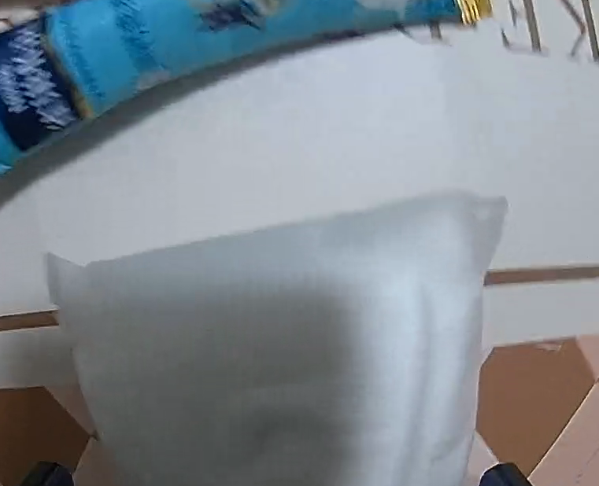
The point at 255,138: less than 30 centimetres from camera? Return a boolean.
True
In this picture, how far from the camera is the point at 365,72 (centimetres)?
15.1 centimetres.
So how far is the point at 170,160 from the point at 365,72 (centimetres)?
6.8 centimetres.
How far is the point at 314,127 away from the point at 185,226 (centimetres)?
5.1 centimetres.
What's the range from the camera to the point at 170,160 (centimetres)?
14.9 centimetres.
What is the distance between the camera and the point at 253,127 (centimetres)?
15.0 centimetres.
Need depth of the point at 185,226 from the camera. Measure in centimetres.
14.9 centimetres.
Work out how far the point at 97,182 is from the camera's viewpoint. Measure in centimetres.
14.8 centimetres.
